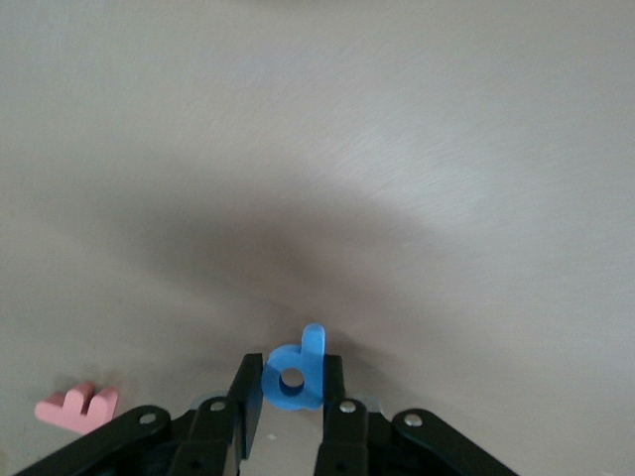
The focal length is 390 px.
**How far from the camera would you say the surface at (114,336) is (inches)? Number only.**
6.8

**What's the z-distance of the surface at (84,66) from the camera (inches)? Number only.**
6.3

**Determine the distance from the surface at (295,134) to the surface at (251,197). (Unit: inches) Number only.**
1.3

**distance camera the surface at (251,197)
(Unit: inches) Number only.**
6.4

